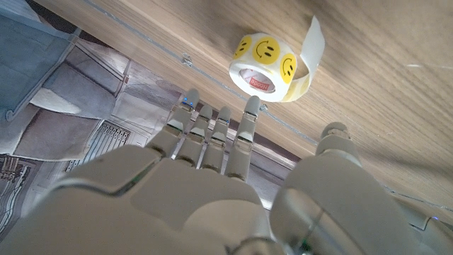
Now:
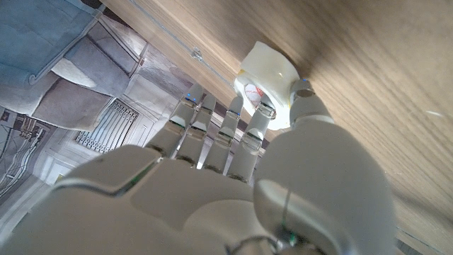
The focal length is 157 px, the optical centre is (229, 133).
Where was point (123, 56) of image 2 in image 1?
[106, 76]
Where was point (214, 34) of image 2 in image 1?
[206, 35]
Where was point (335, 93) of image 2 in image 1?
[327, 68]
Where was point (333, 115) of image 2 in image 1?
[326, 91]
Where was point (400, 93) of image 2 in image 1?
[384, 54]
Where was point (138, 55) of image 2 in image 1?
[122, 73]
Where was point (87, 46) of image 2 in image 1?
[66, 72]
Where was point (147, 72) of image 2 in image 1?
[133, 89]
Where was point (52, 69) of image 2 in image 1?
[30, 101]
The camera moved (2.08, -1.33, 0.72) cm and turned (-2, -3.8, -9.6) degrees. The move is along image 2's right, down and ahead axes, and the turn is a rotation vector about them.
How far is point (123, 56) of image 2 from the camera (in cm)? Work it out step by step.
Same point in image 1: (106, 76)
Lens distortion: small, but non-square pixels can throw off triangulation
Depth ≈ 52.0 cm
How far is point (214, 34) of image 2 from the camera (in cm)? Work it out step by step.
Same point in image 1: (206, 35)
Lens distortion: small, but non-square pixels can throw off triangulation
Depth ≈ 18.2 cm
